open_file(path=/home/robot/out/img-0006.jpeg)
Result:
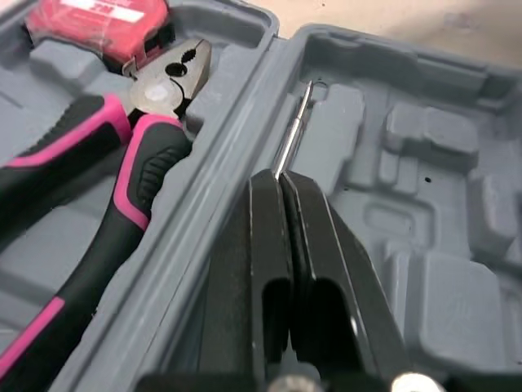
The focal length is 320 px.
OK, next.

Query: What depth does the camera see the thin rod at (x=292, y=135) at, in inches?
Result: around 4.7 in
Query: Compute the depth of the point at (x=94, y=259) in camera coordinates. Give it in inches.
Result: around 3.3 in
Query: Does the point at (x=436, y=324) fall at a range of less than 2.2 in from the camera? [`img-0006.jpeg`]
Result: no
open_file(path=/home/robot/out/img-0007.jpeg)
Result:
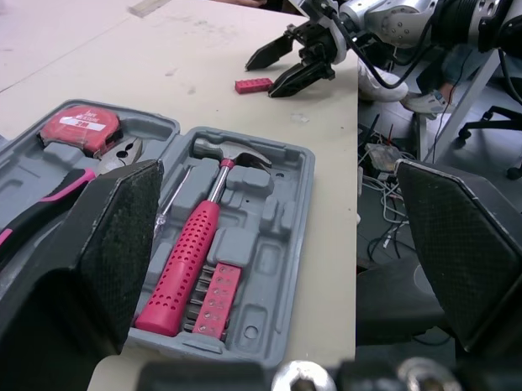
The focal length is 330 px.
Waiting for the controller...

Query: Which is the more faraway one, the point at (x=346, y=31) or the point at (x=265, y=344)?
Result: the point at (x=346, y=31)
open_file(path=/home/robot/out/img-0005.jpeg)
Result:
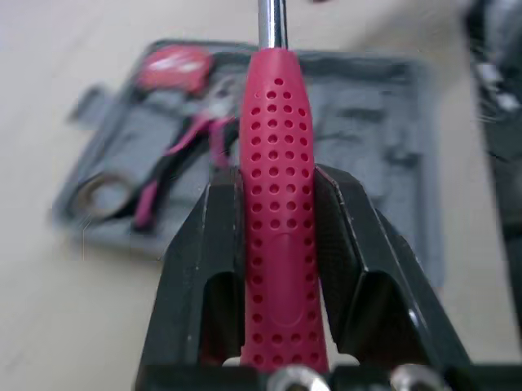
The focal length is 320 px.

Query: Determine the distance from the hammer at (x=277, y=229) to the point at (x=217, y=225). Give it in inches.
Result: around 0.9 in
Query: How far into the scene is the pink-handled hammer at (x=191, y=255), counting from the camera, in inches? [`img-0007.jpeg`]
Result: around 8.4 in
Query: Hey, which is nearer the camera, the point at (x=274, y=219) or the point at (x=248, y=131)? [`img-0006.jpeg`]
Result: the point at (x=274, y=219)
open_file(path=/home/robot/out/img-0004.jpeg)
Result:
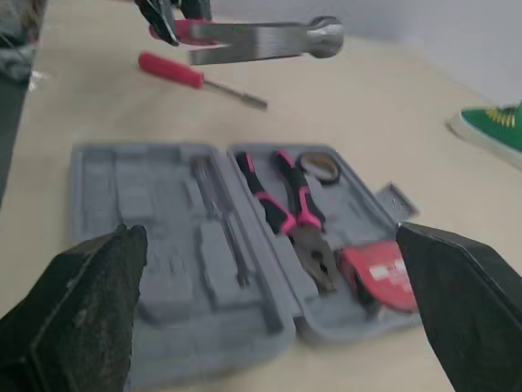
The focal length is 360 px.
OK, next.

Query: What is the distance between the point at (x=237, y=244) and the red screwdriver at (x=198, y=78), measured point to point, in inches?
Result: around 10.5 in
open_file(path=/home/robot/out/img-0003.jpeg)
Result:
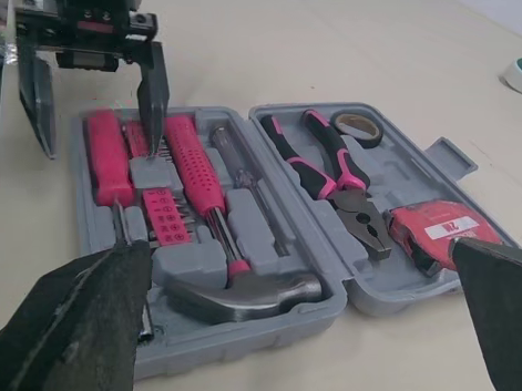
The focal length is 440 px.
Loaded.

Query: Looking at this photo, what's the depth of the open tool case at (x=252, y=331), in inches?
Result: around 7.5 in
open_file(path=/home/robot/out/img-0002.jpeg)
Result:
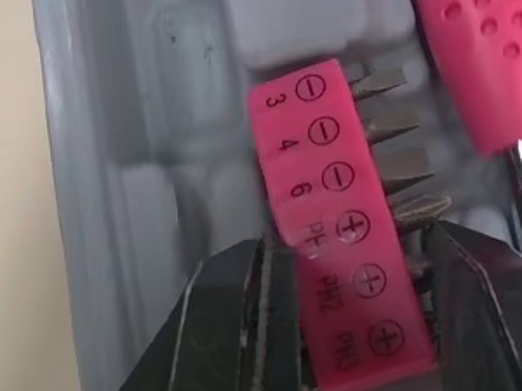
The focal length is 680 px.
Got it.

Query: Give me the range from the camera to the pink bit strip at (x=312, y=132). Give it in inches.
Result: around 4.1 in
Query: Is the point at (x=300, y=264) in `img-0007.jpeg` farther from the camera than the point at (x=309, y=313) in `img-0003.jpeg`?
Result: yes
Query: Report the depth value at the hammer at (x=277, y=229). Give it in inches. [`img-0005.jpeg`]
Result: around 3.2 in
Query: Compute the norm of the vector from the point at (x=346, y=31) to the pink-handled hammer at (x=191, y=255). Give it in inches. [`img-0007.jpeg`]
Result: around 12.8 in
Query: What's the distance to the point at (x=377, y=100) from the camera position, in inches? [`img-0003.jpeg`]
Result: around 17.4 in
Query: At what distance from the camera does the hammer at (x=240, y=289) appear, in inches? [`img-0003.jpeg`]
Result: around 8.2 in
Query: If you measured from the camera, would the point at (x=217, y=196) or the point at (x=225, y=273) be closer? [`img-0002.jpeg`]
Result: the point at (x=225, y=273)
